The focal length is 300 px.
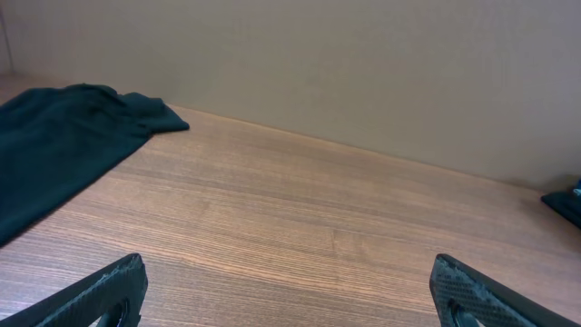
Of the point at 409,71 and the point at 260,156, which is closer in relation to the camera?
the point at 260,156

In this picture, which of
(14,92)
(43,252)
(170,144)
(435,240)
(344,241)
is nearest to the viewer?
(43,252)

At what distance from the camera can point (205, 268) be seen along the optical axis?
292 millimetres

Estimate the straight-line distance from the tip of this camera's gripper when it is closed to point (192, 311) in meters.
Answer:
0.20

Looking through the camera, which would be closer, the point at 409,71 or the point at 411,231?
the point at 411,231

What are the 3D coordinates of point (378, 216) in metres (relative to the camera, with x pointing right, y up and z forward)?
(0.130, -0.078, 0.439)

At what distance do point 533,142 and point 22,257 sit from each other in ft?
2.74

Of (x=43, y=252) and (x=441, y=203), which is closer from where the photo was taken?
(x=43, y=252)

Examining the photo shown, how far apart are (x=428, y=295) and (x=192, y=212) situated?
289 millimetres

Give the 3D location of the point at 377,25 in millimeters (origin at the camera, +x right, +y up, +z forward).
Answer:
(150, 241, 511)

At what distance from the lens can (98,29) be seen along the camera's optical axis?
1.760ft

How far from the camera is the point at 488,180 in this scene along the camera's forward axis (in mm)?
659

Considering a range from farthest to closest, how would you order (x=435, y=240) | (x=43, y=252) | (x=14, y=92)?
1. (x=14, y=92)
2. (x=435, y=240)
3. (x=43, y=252)

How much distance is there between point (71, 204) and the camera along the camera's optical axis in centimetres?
32.1

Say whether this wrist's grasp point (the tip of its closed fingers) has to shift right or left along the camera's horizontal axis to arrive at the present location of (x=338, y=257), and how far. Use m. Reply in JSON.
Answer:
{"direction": "right", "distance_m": 0.056}

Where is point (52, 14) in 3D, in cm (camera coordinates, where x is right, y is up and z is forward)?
(-43.2, 27.0, 52.7)

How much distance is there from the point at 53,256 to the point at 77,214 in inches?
2.21

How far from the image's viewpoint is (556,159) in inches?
24.83

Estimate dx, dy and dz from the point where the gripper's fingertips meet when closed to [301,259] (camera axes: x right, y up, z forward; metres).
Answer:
(0.013, -0.074, 0.237)

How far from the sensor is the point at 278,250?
33.6cm

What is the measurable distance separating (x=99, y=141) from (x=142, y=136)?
0.209ft

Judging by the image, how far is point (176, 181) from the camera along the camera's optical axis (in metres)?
0.40

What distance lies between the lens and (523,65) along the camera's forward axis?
53.3 cm

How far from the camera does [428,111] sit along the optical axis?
1.931ft

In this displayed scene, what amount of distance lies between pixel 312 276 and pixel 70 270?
22.8 cm

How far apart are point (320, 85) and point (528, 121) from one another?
427mm

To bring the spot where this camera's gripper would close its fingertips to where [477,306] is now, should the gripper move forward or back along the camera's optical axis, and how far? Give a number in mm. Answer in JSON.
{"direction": "back", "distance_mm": 23}
